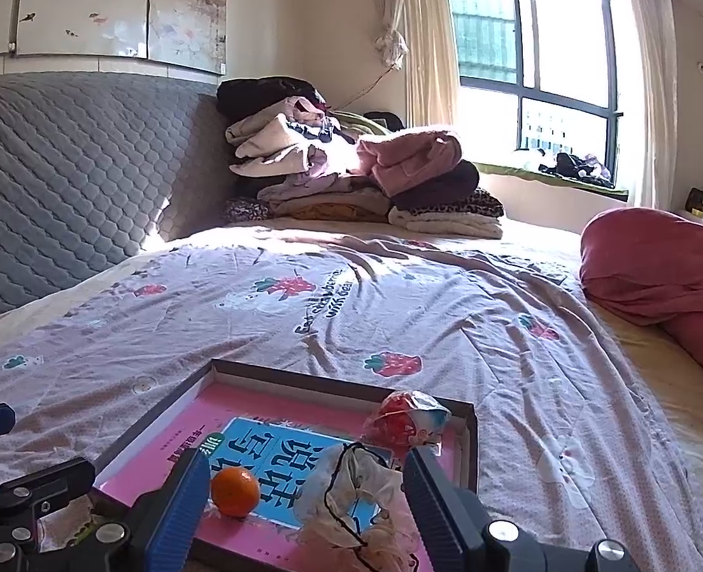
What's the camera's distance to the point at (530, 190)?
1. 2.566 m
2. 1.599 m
1

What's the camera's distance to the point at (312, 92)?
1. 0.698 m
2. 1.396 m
2

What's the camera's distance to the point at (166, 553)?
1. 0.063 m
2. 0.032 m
1

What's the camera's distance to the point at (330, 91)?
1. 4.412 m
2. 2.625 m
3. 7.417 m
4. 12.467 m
2

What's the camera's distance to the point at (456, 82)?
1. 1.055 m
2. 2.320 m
2

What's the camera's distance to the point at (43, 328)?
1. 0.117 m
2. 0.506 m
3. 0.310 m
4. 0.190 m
2

